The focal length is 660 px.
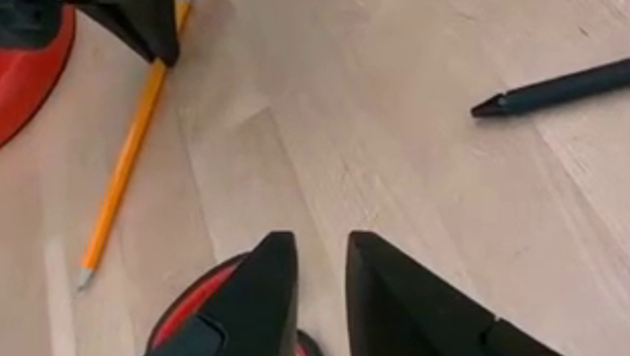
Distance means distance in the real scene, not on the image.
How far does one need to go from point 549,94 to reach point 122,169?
0.202 metres

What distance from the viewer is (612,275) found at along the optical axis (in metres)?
0.225

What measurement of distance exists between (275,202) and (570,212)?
4.59 inches

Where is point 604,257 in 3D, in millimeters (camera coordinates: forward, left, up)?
(228, -94, -26)

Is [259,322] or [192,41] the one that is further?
[192,41]

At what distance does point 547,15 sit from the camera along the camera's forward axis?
275 mm

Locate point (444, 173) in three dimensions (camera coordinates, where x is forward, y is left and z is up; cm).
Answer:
(26.4, -4.9, 0.2)

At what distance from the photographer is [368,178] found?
276 mm

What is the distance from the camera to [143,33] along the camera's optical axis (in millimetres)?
323

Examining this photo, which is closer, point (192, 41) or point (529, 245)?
point (529, 245)

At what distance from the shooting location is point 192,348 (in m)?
0.066

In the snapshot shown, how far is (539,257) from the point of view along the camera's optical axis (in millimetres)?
236

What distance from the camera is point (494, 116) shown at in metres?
0.265

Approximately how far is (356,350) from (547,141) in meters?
0.177

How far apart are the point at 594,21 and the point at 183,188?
0.190 m

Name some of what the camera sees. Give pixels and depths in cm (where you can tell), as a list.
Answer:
- red-handled scissors [192,306]
- point [84,275]: 31.2 cm

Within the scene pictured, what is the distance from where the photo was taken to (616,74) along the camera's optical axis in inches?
9.65

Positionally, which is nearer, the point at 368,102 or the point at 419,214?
the point at 419,214
